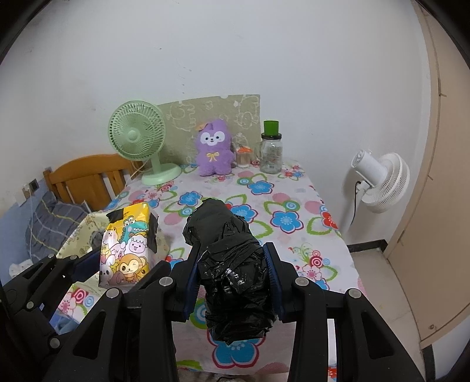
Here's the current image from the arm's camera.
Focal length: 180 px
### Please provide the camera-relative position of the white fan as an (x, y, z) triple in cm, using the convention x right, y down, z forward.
[63.1, -10.6, 54.7]

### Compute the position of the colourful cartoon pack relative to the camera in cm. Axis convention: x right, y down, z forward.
[-8.2, 3.0, 12.4]

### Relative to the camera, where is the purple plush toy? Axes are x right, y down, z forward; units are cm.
[-6.7, -15.2, 62.9]

